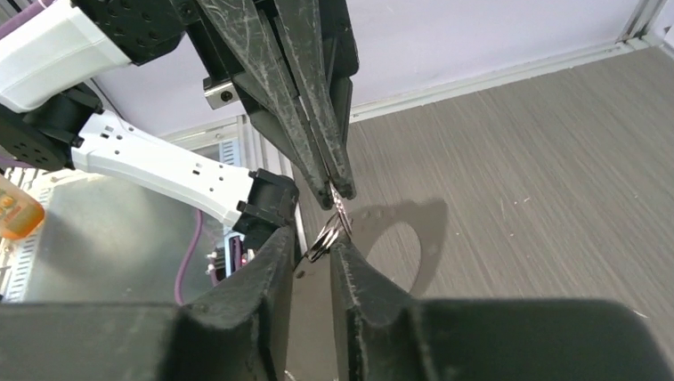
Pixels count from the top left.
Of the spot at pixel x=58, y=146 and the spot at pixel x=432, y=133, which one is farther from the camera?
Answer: the spot at pixel x=432, y=133
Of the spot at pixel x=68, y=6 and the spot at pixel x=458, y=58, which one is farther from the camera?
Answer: the spot at pixel x=458, y=58
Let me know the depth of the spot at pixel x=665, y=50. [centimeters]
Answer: approximately 72.6 cm
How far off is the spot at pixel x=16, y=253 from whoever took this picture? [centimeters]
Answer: approximately 63.7 cm
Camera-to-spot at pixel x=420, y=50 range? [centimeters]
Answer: approximately 73.3 cm
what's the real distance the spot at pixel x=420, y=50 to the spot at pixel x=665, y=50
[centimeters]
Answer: approximately 44.0 cm
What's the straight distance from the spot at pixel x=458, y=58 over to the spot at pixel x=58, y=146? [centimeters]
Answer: approximately 68.8 cm
